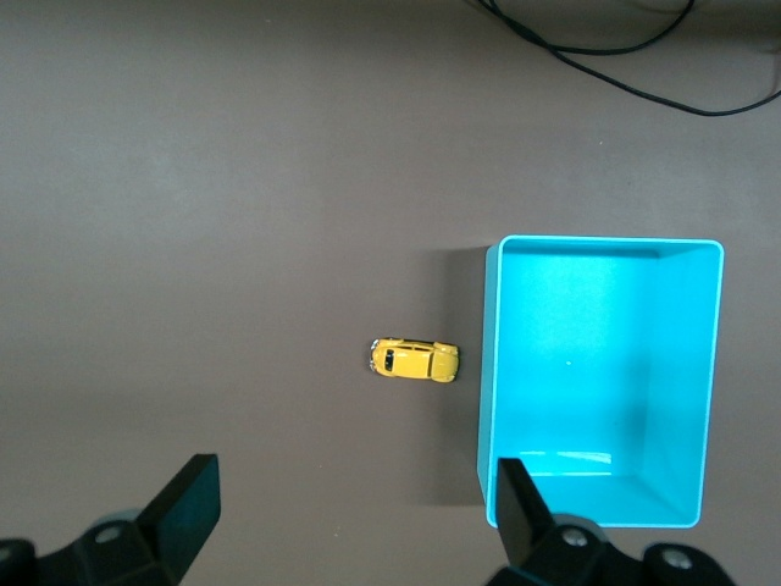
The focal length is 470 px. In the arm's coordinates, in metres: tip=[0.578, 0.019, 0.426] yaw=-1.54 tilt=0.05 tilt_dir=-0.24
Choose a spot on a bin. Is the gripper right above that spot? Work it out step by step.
Bin: at (488, 368)
Going straight down, the gripper lands at: (377, 318)
Gap right in the image ~ 0.127 m
Gap up in the image ~ -0.049 m
Image right, in the arm's axes = (cos(yaw), sin(yaw)) = (cos(-1.54), sin(-1.54)) = (0.031, -1.000)
Image up, in the arm's axes = (-sin(yaw), cos(yaw)) = (1.000, 0.031)
Move = gap right * image right + gap up * image up = 0.127 * (0.031, -1.000) + (-0.049) * (1.000, 0.031) = (-0.045, -0.129) m
New position = tip + move = (0.578, 0.019) + (-0.045, -0.129) = (0.533, -0.110) m
Length of the move = sqrt((-0.045)**2 + (-0.129)**2) = 0.137 m
Lined up (within 0.02 m)? 0.137 >= 0.02, so no
